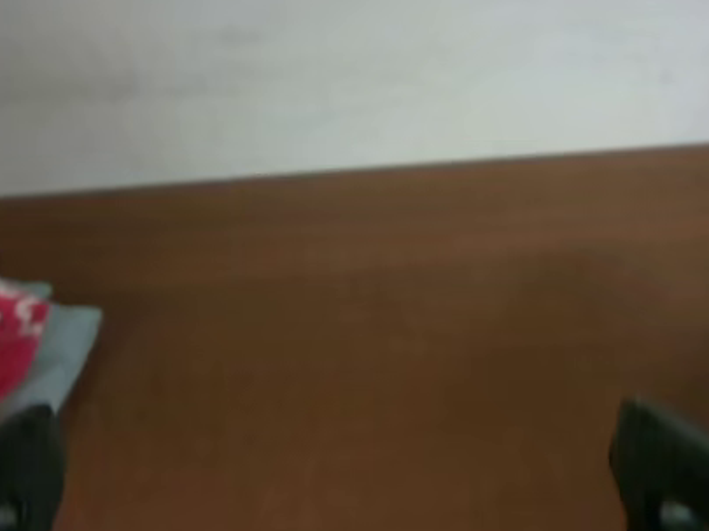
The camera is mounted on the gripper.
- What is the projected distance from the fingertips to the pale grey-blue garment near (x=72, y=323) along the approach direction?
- Approx. 30.6 centimeters
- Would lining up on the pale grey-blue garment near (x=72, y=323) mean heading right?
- No
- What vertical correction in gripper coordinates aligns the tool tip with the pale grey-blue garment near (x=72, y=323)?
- Down by 19.8 centimeters
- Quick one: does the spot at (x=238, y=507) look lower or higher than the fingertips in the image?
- Lower
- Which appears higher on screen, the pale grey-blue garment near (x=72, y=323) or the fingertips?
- The pale grey-blue garment near (x=72, y=323)
